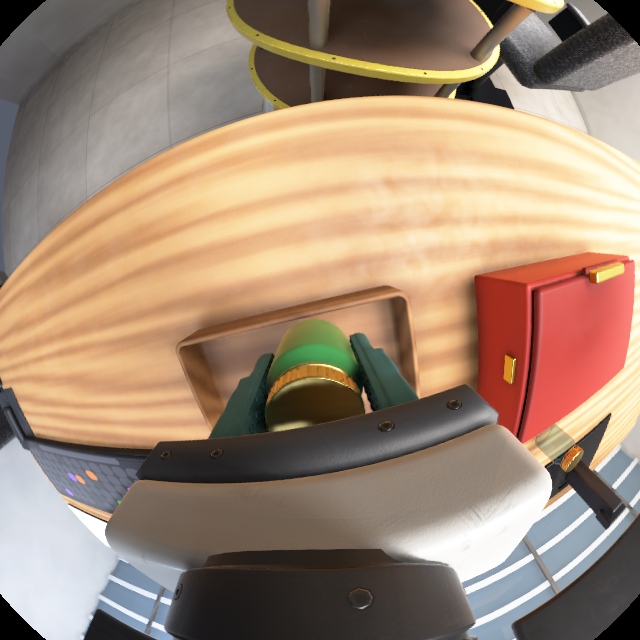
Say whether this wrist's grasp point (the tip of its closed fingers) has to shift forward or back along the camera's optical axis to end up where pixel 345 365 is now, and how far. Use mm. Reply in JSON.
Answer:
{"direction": "back", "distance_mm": 53}

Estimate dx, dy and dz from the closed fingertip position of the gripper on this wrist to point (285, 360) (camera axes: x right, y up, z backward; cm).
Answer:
(-1.4, 0.7, 5.2)

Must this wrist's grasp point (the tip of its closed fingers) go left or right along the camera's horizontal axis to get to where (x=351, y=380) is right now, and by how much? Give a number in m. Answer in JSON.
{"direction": "right", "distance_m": 0.019}

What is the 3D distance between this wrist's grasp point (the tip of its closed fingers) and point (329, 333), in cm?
3.4

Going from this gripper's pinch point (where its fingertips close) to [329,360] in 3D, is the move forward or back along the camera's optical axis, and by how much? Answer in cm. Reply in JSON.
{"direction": "back", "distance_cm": 5.6}

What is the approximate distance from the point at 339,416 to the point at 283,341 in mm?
70

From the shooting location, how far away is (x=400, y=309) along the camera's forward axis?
227mm

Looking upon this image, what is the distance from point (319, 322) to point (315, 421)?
8.1 cm

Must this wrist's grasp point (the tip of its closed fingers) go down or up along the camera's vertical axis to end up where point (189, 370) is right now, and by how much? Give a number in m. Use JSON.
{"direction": "down", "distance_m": 0.021}

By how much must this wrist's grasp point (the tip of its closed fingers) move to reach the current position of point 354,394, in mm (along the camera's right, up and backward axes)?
(19, -5, 75)

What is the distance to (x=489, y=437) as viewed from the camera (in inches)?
1.79

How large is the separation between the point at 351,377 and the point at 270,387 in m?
0.045

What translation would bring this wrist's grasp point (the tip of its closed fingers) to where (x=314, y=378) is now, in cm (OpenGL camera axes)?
(0.2, 0.3, 7.7)

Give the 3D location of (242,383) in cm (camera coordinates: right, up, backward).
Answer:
(-4.4, -3.6, -13.8)

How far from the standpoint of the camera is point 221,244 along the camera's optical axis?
23.9cm

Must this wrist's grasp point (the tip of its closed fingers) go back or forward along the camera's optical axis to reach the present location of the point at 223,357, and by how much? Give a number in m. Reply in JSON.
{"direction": "forward", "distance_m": 0.079}

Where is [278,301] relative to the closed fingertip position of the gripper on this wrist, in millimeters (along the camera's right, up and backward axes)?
(-38, 47, -71)

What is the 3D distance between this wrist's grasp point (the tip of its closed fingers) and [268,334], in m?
0.089

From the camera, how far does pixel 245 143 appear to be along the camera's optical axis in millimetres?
214

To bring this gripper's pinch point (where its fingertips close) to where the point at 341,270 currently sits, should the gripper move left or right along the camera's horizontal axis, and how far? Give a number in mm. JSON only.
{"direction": "right", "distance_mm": 25}
